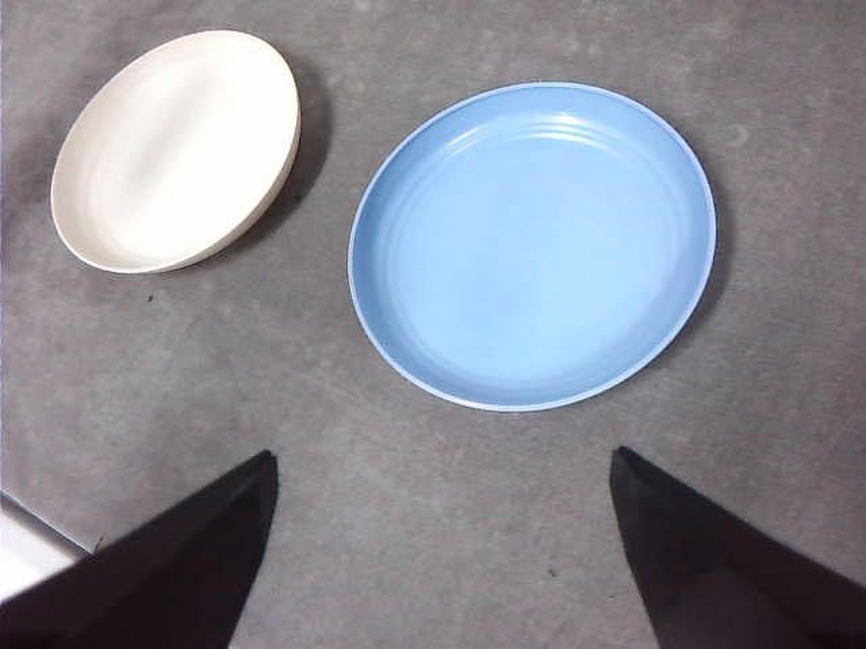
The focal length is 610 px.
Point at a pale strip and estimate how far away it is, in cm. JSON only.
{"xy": [27, 546], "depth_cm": 37.5}
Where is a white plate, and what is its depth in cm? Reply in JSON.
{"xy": [176, 150], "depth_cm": 45.7}
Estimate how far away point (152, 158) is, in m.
0.462
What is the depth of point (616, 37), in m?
0.396
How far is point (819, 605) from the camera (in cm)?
7.0
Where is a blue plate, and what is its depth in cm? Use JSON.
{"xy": [533, 242], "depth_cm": 35.5}
